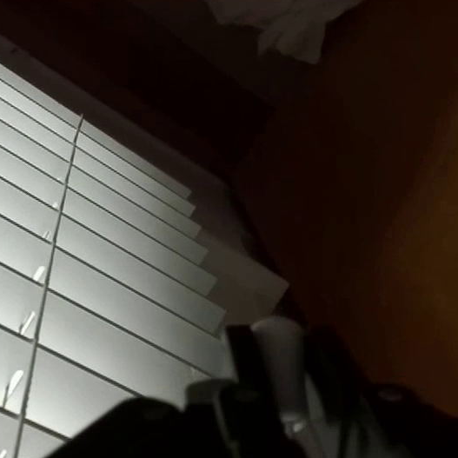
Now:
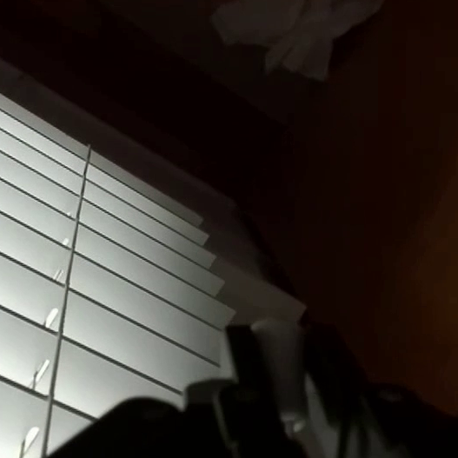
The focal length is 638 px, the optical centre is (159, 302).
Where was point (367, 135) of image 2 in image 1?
[355, 118]
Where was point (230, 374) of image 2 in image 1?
on the gripper
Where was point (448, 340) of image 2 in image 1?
[423, 319]
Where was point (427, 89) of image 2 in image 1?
[415, 75]
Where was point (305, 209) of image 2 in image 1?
[292, 191]
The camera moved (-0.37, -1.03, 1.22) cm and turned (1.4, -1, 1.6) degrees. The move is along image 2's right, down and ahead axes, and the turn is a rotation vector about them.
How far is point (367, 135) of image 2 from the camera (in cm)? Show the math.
Same point in image 1: (355, 118)
Lens distortion: small
With the camera's turn undone = (355, 118) rotated by (-1.4, 1, -1.6) degrees = (361, 128)
Parallax in y = 128 - 135 = -7 px, too small to triangulate
Depth by eye ≈ 79.5 cm
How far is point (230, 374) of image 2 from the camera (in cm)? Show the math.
Same point in image 1: it moves with the camera, so can't triangulate
Depth by eye ≈ 14.8 cm
